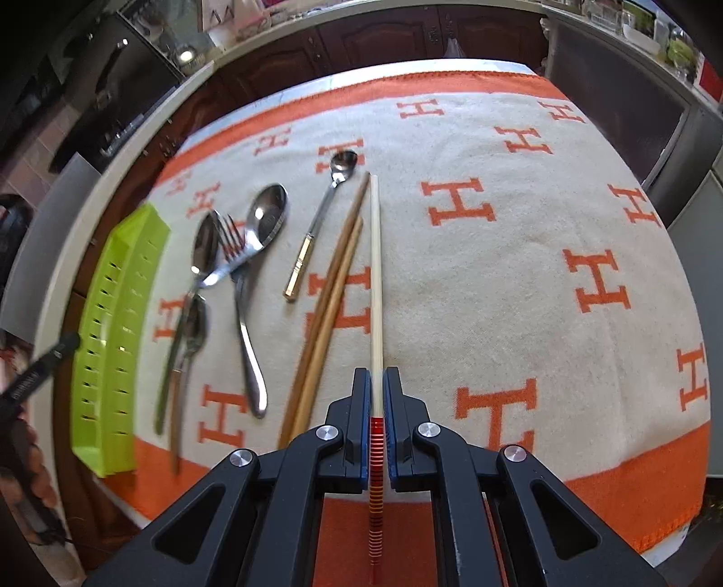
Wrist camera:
camera range to the surface at (352,210) = 19.7 centimeters
the surface at (424,128) depth value = 22.2 centimeters
camera-nearest of the surface at (349,417) and the surface at (214,263) = the surface at (349,417)
camera depth of the surface at (362,434) = 8.3 centimeters
